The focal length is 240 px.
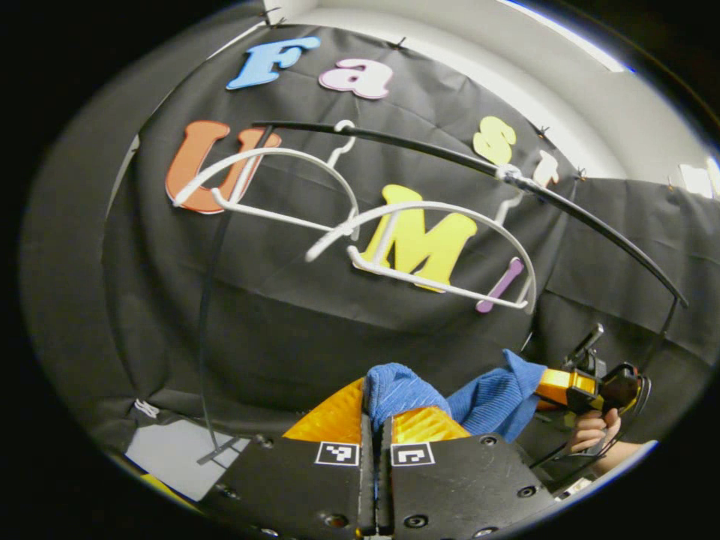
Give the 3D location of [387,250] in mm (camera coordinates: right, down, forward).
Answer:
(72, -58, 630)

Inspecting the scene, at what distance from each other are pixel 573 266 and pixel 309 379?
3.640 feet

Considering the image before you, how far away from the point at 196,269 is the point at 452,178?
76.6 centimetres

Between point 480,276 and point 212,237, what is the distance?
80.7 centimetres

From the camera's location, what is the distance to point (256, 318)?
595mm

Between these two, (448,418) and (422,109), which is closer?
(448,418)

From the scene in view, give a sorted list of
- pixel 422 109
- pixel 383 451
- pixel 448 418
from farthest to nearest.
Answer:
pixel 422 109 > pixel 448 418 > pixel 383 451

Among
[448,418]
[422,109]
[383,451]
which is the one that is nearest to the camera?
[383,451]

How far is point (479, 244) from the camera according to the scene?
27.12 inches

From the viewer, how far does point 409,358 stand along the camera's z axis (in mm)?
739

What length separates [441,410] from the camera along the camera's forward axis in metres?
0.10

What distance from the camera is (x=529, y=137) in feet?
2.08

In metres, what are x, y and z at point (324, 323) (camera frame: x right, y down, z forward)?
(-0.099, 0.166, 0.638)

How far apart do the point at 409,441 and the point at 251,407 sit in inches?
36.91

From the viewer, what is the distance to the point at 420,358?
749mm

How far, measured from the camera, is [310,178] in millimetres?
543

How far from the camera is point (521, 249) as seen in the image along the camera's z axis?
25.0cm

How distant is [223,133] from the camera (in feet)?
1.47

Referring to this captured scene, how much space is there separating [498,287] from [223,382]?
3.399 feet

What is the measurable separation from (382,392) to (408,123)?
0.72 meters

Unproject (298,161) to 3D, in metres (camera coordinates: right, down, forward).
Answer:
(-0.157, -0.303, 0.525)

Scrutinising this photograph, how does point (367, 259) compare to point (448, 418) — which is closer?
point (448, 418)

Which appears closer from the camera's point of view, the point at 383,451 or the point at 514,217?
the point at 383,451
